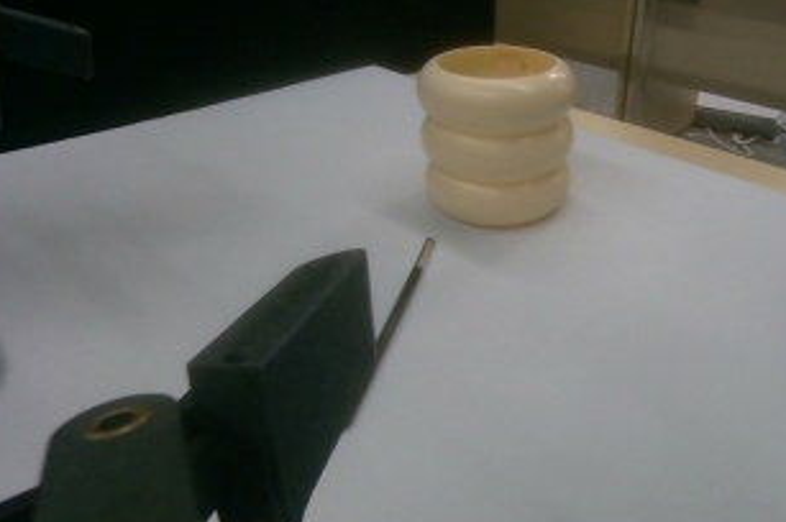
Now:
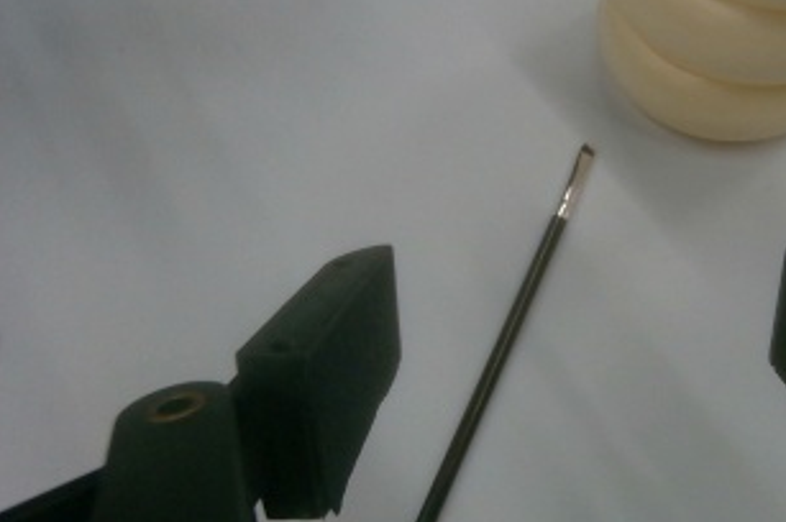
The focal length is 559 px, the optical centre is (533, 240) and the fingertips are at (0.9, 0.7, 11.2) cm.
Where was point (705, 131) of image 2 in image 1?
[498, 219]
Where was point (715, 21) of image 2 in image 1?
[485, 151]
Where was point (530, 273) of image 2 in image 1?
[400, 298]
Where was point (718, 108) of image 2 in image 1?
[500, 201]
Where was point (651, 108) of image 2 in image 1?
[465, 214]
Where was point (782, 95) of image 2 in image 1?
[533, 187]
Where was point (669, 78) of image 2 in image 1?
[469, 190]
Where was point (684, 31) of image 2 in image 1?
[468, 157]
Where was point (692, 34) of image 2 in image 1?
[472, 157]
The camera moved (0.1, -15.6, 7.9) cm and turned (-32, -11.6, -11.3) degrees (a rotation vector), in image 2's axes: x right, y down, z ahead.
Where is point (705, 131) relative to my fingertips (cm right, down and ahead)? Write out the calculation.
In image 1: (498, 219)
Lens distortion: small
Without the rotation = (498, 219) rotated by (32, 11.6, 11.3) degrees = (661, -136)
Shift in y = -136 - 131 = -267 px
Pixels from centre = -136 - 240 = -376 px
Depth = (focal length · move down - pixels from centre · move ahead) / shift = (559 · (-15.6) - (-376) · 7.9) / (-267) = (-8720.4 - (-2970.4)) / (-267) = -5750 / (-267) = 21.5 cm
Right of the camera = (x - centre x) · depth / focal length = (705 - 533) · 21.5 / 559 = 6.6 cm
Down from the camera = (y - centre y) · depth / focal length = (131 - 240) · 21.5 / 559 = -4.2 cm
From the fingertips = (right, down, depth) - fingertips = (6.6, -4.2, 21.5) - (0.9, 0.7, 11.2) = (5.7, -4.9, 10.3) cm
Between the fingers? no
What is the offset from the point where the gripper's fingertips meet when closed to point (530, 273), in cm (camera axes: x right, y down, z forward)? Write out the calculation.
In image 1: (400, 298)
Lens distortion: small
Without the rotation = (400, 298) rotated by (32, 11.6, 11.3) degrees = (533, -49)
Shift in y = -49 - 273 = -322 px
Pixels from centre = -49 - 240 = -289 px
Depth = (focal length · move down - pixels from centre · move ahead) / shift = (559 · (-15.6) - (-289) · 7.9) / (-322) = (-8720.4 - (-2283.1)) / (-322) = -6437.3 / (-322) = 20.0 cm
Right of the camera = (x - centre x) · depth / focal length = (530 - 533) · 20.0 / 559 = -0.1 cm
Down from the camera = (y - centre y) · depth / focal length = (273 - 240) · 20.0 / 559 = 1.2 cm
From the fingertips = (right, down, depth) - fingertips = (-0.1, 1.2, 20.0) - (0.9, 0.7, 11.2) = (-1.0, 0.5, 8.8) cm
Between the fingers? no
